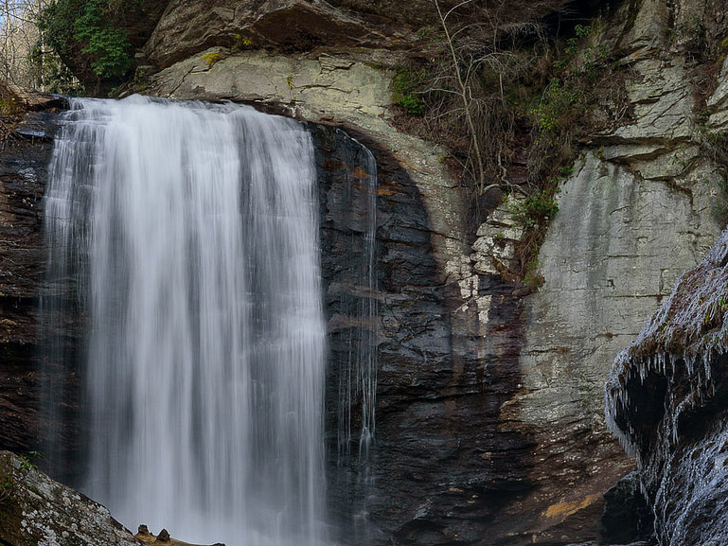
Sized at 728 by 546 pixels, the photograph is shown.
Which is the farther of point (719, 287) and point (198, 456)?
point (198, 456)

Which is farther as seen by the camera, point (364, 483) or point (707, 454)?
point (364, 483)

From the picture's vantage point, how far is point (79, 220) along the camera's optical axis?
581 inches

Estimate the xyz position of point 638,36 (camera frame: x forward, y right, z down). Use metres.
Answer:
(16.16, 4.43, -3.81)

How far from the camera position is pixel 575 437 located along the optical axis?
14.6 metres

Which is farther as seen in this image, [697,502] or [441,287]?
[441,287]

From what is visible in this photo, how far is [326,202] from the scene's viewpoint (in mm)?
15958

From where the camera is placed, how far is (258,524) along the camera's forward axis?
570 inches

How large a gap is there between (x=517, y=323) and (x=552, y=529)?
11.0ft

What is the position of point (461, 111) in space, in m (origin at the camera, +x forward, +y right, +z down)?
(17.17, 1.67, -2.72)

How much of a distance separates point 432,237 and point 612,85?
3.78 metres

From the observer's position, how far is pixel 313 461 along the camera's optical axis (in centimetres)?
1494

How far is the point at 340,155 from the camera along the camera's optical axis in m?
16.4

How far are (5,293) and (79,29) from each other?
7897mm

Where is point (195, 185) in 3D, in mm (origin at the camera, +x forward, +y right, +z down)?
(15210, -2388, -1260)

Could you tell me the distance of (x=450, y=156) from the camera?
1708 cm

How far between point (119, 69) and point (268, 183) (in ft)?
20.5

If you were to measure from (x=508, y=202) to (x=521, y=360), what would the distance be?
8.74ft

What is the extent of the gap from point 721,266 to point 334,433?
7143 mm

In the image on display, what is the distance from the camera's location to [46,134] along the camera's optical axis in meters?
15.2

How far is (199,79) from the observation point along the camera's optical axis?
18.4 metres
